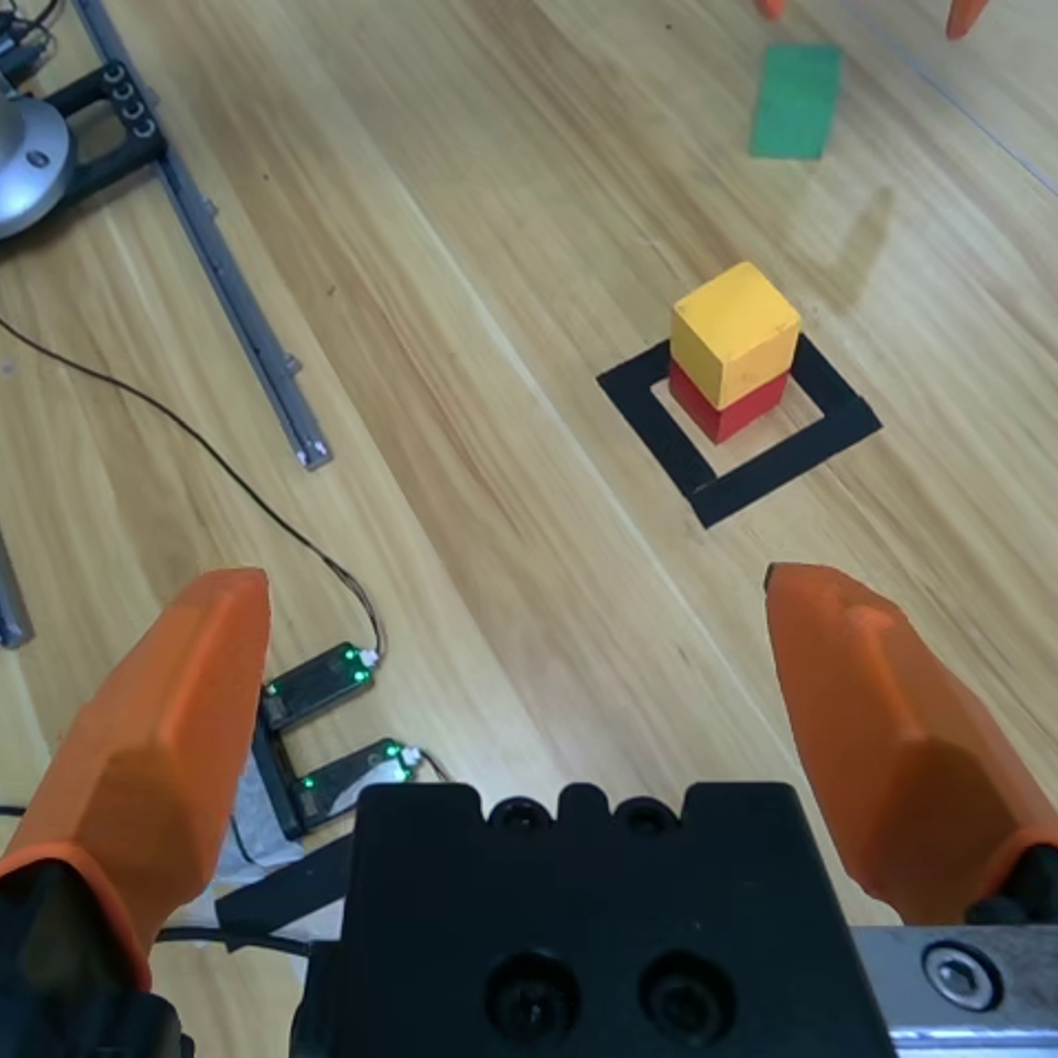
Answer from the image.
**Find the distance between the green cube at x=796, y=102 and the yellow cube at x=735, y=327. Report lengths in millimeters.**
about 172 millimeters

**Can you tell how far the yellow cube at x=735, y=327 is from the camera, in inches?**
about 14.4 inches

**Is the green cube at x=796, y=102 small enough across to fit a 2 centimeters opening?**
no

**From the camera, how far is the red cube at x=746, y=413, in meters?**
about 0.418 meters

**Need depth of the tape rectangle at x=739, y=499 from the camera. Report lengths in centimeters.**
about 42.3 centimeters

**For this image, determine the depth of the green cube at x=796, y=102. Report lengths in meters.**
about 0.448 meters

